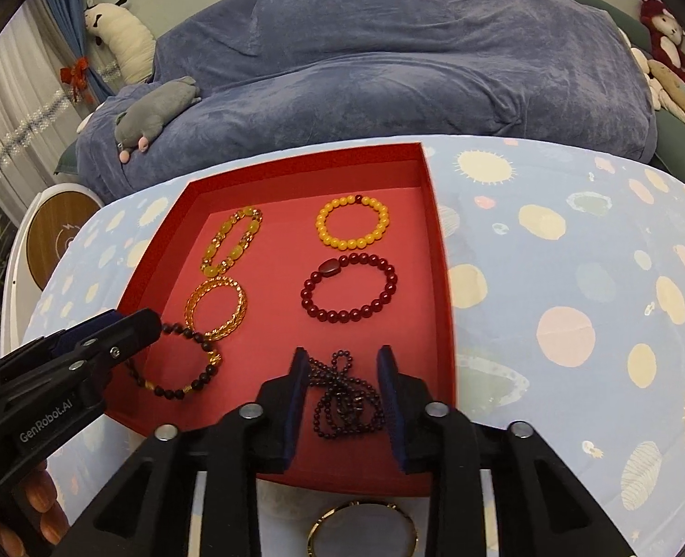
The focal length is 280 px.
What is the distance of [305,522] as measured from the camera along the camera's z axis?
11.7 cm

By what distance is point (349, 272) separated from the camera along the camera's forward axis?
8.32 inches

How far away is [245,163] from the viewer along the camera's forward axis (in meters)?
0.37

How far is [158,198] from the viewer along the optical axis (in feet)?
1.27

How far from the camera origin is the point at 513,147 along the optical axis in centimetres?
27.3

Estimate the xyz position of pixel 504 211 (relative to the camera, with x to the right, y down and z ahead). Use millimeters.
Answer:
(141, -59, 217)

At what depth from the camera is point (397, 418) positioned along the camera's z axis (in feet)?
0.26

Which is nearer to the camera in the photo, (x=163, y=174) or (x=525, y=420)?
(x=525, y=420)

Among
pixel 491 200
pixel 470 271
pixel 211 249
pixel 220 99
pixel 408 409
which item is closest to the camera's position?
pixel 408 409

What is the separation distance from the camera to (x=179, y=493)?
49mm

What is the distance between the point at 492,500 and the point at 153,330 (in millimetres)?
205

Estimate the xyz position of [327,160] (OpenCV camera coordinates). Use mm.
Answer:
(-13, -105, 241)

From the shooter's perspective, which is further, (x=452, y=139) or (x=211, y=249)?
(x=452, y=139)

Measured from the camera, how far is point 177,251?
25.3 cm

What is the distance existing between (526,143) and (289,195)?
11.68 inches

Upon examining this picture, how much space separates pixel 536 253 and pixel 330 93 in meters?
0.69

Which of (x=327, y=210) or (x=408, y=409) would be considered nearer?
(x=408, y=409)

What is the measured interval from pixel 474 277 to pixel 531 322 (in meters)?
0.05

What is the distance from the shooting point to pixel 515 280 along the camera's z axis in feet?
0.58

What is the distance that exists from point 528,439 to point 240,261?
0.798 feet

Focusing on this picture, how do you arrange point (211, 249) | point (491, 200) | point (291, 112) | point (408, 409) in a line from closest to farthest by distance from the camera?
point (408, 409)
point (491, 200)
point (211, 249)
point (291, 112)

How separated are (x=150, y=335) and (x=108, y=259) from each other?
12.97 inches

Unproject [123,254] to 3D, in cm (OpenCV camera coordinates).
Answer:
(-31.3, -3.7, 32.0)
